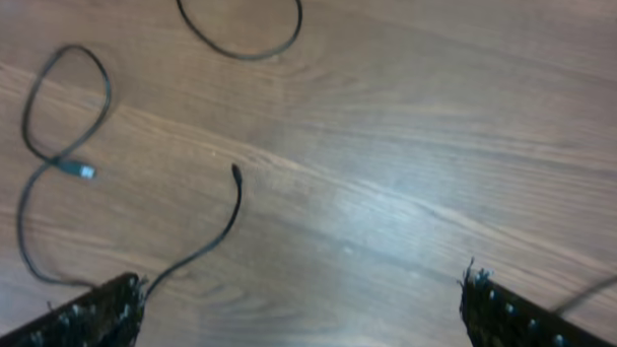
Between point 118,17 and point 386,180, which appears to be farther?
point 118,17

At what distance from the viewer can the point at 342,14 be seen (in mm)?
427

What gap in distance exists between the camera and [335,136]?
39.8 cm

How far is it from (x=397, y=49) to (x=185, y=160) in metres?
0.298

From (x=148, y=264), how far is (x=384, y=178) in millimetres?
291

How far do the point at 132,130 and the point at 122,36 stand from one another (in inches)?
5.22

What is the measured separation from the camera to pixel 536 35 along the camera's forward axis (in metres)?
0.416

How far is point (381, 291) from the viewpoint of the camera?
0.365 m

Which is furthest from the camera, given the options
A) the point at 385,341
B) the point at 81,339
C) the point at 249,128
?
the point at 249,128

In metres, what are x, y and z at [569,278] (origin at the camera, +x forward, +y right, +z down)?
(0.363, 0.289, 0.116)

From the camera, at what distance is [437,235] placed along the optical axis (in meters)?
0.375

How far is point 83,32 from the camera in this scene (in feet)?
1.415

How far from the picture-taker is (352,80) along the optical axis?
411 mm

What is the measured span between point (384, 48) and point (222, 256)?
1.055 feet

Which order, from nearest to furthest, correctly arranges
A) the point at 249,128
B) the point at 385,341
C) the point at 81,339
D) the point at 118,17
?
1. the point at 81,339
2. the point at 385,341
3. the point at 249,128
4. the point at 118,17

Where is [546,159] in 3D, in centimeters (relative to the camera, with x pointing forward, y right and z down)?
(38.7, 28.0, -1.6)

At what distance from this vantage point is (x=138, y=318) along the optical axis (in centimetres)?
9.3

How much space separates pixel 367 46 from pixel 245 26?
161 millimetres

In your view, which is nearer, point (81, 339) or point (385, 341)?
point (81, 339)

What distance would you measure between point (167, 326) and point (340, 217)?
0.751 feet

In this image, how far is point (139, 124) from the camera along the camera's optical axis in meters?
0.407

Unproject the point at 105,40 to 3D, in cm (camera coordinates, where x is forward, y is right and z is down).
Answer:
(42.9, -26.8, -17.6)
